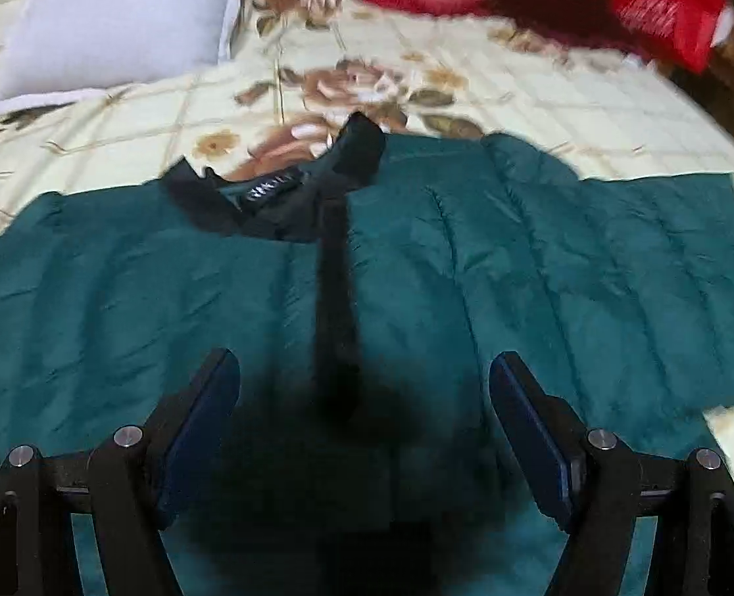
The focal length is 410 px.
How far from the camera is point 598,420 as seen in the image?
0.560 ft

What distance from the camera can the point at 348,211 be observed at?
9.62 inches

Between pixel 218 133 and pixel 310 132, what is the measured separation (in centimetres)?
8.9

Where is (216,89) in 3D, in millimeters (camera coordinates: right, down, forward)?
(-171, -231, 389)

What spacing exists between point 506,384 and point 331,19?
0.743 metres

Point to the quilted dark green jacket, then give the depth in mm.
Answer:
(500, 275), 220 mm

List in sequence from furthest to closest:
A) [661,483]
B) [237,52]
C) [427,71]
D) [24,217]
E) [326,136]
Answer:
1. [237,52]
2. [427,71]
3. [326,136]
4. [24,217]
5. [661,483]

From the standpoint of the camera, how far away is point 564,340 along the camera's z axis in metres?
0.198

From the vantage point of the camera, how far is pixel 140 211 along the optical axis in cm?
24.6

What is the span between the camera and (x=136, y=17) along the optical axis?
1.230 feet

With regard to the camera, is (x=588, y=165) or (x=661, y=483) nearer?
(x=661, y=483)

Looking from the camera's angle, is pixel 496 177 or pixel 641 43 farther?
pixel 641 43

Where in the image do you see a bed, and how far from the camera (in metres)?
[598,104], 0.423 metres

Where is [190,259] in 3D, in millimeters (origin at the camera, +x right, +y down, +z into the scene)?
(-98, -20, 209)

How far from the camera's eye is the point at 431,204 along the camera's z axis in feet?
0.830

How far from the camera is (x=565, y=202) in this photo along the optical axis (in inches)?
10.19

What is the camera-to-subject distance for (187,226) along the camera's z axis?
0.239 metres

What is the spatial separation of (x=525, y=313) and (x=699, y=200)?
0.251 m

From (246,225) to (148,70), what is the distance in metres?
0.369

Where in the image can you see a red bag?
(671,4)
